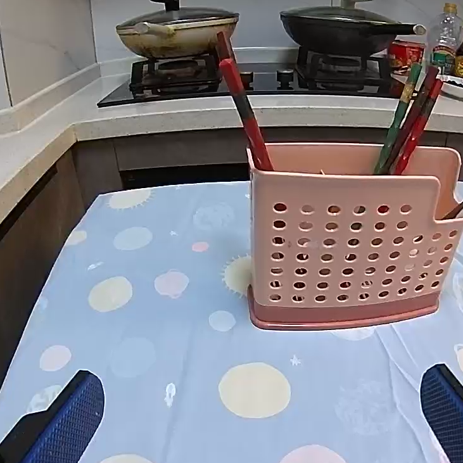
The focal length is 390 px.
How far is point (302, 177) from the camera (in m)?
0.252
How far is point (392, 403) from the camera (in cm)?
27.0
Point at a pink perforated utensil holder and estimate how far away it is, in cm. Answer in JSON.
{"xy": [347, 248], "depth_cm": 29.0}
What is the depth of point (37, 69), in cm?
74.6
